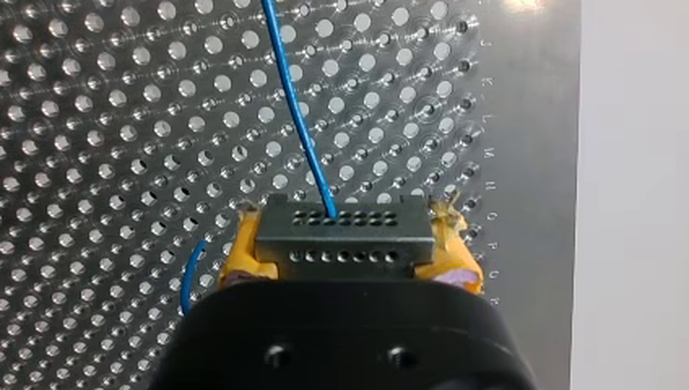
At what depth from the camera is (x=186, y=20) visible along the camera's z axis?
25.6 centimetres

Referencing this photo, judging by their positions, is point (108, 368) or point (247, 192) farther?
point (108, 368)

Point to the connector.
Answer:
[342, 233]

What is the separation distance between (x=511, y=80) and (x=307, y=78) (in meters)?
0.11

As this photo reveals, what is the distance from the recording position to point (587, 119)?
0.28 meters

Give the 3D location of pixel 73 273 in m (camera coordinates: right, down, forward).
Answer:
(-0.173, 0.047, 0.315)

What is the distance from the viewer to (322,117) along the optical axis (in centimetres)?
27.4

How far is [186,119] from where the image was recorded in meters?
0.28

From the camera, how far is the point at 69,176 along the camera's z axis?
0.951 feet

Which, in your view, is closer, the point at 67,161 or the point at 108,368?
the point at 67,161

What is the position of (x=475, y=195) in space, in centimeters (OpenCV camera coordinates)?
(7.9, -0.3, 29.0)

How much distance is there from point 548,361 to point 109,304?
29.7 centimetres

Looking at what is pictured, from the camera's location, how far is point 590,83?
273 millimetres

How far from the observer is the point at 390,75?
0.868 feet

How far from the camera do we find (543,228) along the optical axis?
297mm

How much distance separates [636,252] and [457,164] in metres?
0.14

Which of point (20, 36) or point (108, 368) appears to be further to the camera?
point (108, 368)

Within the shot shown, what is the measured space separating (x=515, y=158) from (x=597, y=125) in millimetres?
51
